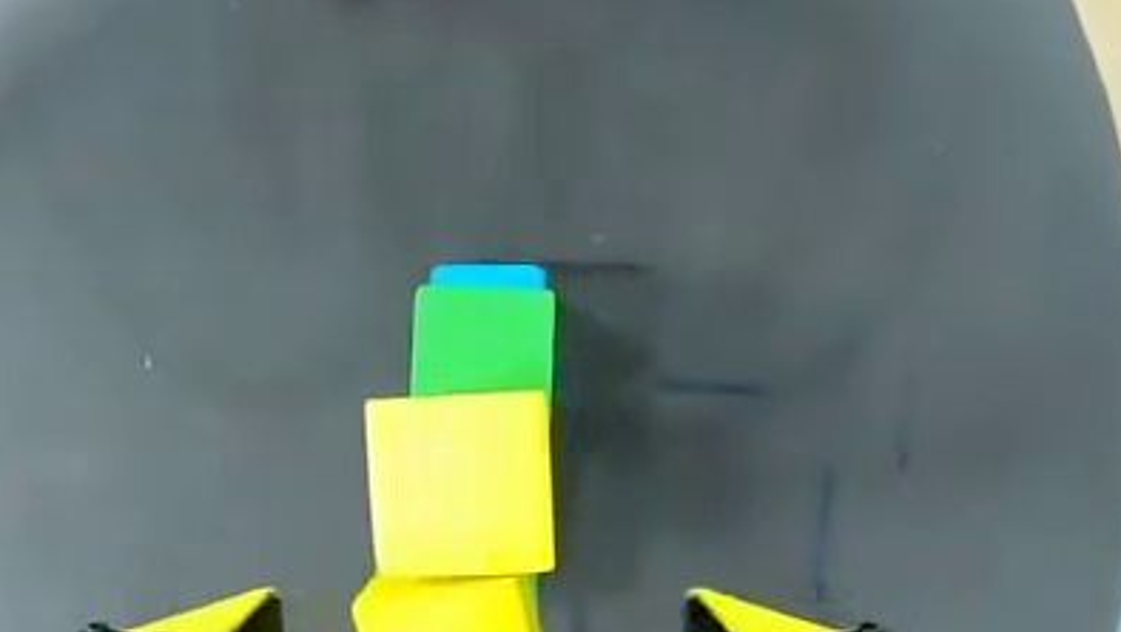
Tell me if the yellow cube located at (459, 465) would slide into a 0.6 in opening without touching the sides. Reply YES or NO.
Answer: NO
Give me the depth of the yellow cube located at (459, 465). In inches, please. Round it.
Answer: Approx. 4 in
